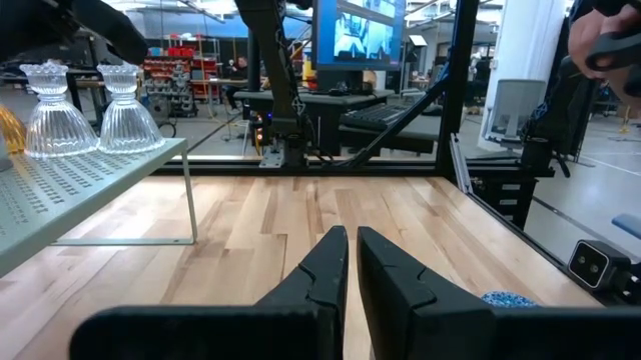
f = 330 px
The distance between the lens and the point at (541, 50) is 2.37 metres.
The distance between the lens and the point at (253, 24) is 0.58 metres.
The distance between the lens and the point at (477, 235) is 0.48 metres.
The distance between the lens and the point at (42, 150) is 0.32 metres.
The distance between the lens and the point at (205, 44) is 3.37 metres.
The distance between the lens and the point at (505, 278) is 0.38 metres.
